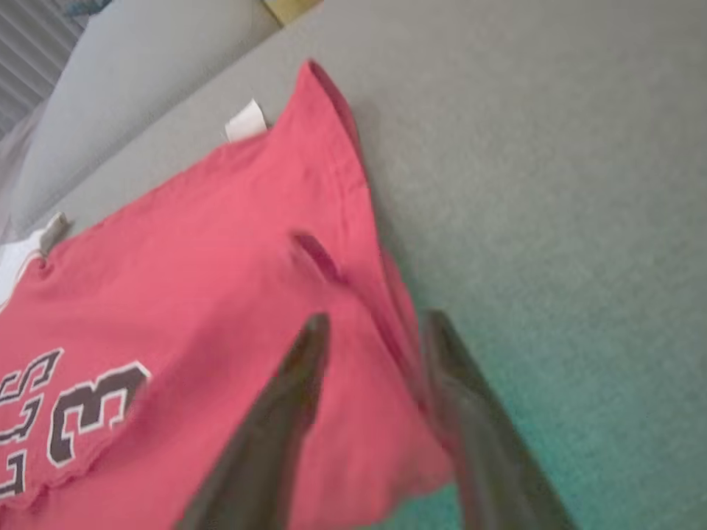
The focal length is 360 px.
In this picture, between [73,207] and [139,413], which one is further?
[73,207]

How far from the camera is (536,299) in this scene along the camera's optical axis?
13.7 centimetres

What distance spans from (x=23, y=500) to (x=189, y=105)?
34.8cm

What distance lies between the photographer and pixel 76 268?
270 millimetres

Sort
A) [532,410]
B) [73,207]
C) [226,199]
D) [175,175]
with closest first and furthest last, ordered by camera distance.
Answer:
[532,410] < [226,199] < [175,175] < [73,207]

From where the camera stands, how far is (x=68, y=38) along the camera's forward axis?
295.1 cm

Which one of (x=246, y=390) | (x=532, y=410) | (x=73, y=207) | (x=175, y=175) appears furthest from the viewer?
(x=73, y=207)

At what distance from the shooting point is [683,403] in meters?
0.106

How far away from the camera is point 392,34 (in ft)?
0.898

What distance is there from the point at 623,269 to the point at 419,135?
121 millimetres

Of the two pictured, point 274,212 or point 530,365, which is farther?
point 274,212

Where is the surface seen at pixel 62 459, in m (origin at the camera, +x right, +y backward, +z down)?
(-0.160, -0.193, 0.107)

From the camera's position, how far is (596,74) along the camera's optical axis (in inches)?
6.87

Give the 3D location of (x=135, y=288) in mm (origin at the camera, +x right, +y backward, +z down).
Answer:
(-135, -230, 15)

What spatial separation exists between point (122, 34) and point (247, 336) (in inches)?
37.93

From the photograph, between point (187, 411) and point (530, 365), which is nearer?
point (530, 365)

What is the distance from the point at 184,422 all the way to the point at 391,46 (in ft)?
0.882

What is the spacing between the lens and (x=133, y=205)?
0.278 metres

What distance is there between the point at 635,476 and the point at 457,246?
0.104 metres

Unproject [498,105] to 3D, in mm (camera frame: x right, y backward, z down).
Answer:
(75, -190, -82)

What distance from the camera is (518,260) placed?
5.76 inches

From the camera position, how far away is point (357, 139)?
213 millimetres

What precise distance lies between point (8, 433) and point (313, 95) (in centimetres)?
28.7
